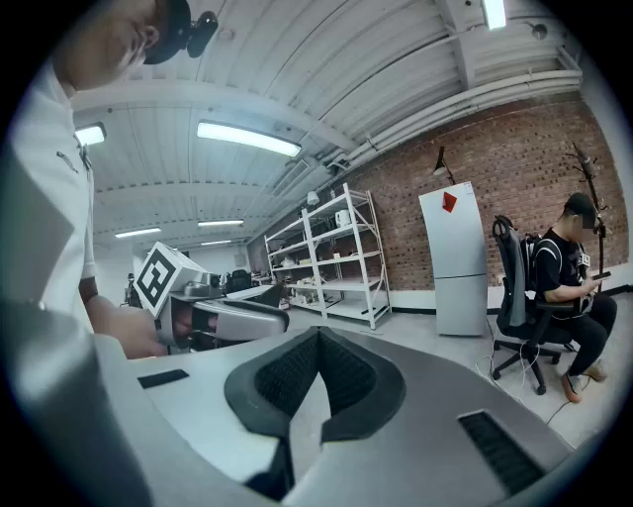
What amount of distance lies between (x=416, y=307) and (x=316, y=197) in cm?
233.7

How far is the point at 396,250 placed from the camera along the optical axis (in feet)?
6.660

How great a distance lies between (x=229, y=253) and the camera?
521.5 centimetres

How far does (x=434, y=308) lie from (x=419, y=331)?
487 millimetres

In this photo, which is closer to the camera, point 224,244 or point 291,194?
point 291,194

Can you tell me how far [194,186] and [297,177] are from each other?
1933 millimetres

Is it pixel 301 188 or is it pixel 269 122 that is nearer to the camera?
pixel 269 122

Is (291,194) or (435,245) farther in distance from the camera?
(291,194)

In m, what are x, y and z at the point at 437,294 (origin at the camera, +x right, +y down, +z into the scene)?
(1.151, 0.390, 1.217)

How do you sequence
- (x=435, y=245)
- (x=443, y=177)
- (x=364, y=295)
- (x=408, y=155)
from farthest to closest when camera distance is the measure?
(x=364, y=295), (x=408, y=155), (x=443, y=177), (x=435, y=245)

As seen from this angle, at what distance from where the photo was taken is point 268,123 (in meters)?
1.433

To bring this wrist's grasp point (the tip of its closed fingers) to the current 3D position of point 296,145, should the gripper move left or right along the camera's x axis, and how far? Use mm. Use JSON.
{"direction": "left", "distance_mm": 281}

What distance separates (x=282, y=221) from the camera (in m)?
4.191

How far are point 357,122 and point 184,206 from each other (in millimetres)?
3857

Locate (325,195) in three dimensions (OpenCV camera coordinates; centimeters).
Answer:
(11.0, -118.1, 284.4)

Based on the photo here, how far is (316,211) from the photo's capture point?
2.303 meters

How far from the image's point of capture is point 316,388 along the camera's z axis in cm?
110.5

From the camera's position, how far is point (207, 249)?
481.0 cm

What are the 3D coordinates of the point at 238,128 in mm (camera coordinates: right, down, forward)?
(-787, -1223, 1073)

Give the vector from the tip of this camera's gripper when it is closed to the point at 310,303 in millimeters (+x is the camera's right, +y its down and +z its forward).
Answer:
(-212, 981, 2969)

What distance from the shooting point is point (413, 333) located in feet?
4.835

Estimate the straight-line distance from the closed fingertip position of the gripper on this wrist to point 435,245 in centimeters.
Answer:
153.9

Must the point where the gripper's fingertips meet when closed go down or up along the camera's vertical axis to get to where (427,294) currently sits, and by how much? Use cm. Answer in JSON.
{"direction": "down", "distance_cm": 49.4}

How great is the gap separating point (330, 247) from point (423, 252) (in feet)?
5.490

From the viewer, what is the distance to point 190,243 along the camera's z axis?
4.367 meters

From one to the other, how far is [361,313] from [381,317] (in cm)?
36.6

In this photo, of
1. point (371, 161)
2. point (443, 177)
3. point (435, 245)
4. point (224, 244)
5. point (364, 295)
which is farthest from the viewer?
point (224, 244)
